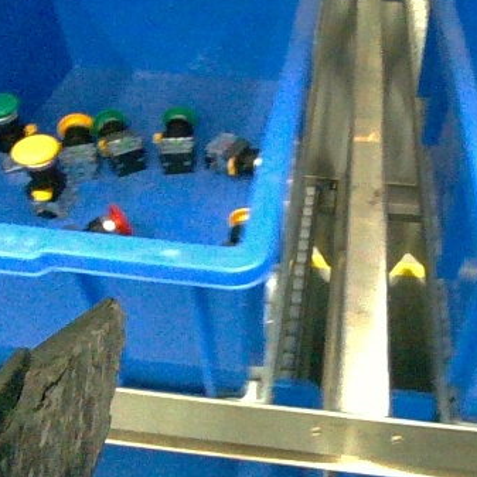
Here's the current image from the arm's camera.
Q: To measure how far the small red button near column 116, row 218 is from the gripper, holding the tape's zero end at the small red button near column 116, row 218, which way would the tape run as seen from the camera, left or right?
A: Right
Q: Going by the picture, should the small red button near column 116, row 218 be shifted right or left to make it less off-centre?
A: Right
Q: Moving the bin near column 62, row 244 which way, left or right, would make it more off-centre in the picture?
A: Left
